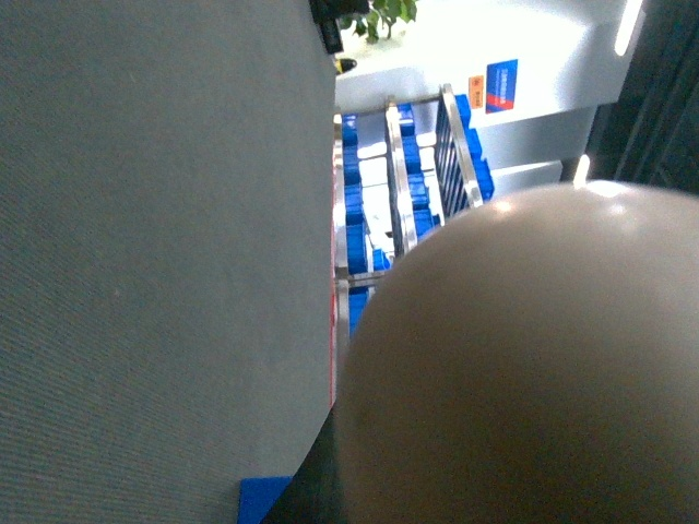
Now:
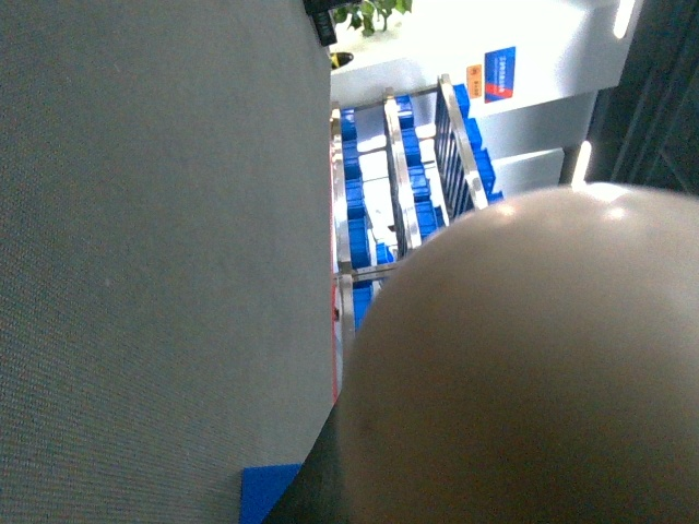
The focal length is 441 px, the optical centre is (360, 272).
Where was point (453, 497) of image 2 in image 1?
on the gripper
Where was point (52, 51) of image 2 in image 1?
[71, 62]
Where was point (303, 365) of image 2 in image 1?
[301, 373]
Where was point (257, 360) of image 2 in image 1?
[257, 369]
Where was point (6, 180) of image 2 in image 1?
[22, 191]
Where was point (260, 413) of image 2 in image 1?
[259, 422]
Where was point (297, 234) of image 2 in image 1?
[299, 241]
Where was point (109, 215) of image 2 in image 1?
[120, 225]
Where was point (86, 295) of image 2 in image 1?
[96, 305]
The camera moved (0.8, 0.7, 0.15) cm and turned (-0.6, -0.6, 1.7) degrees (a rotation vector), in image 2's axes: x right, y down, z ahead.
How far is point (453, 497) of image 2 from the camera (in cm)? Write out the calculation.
Same point in image 1: it moves with the camera, so can't triangulate
Depth by eye ≈ 6.2 cm
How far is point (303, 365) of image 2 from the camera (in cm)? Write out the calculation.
Same point in image 1: (301, 373)
Lens distortion: small
Corrected for the turn = (301, 373) rotated by (0.6, 0.6, -1.7) degrees = (309, 370)
Shift in x = 309 - 303 = 6 px, too small to triangulate
Depth by eye ≈ 61.9 cm
